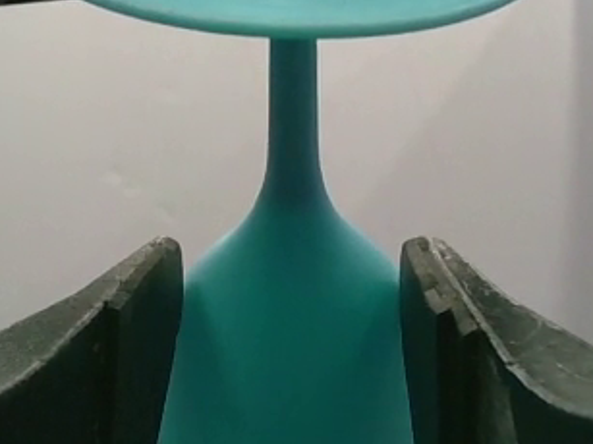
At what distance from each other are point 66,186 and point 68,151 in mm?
39

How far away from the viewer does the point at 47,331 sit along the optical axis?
96 mm

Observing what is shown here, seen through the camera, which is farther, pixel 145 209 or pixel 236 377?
pixel 145 209

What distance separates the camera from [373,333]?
0.470 feet

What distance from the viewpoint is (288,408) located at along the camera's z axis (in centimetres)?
14.0

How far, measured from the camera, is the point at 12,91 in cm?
82.6

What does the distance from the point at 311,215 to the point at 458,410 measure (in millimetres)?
57

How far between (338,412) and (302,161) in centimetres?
4.6

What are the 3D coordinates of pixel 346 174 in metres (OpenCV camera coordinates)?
(0.057, -0.054, 0.855)

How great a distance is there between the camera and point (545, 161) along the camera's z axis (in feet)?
2.95

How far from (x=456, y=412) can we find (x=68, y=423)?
0.05 meters

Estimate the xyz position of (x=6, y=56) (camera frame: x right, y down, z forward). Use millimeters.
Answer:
(-317, -182, 834)

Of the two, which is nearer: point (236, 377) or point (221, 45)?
point (236, 377)

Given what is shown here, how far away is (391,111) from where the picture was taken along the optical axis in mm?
882

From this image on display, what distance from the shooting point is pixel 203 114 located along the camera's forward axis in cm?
85.4

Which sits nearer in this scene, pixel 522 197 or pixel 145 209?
pixel 145 209

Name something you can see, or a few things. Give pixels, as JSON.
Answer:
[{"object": "teal wine glass", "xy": [288, 352]}]

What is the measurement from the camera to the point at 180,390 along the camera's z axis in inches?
5.81
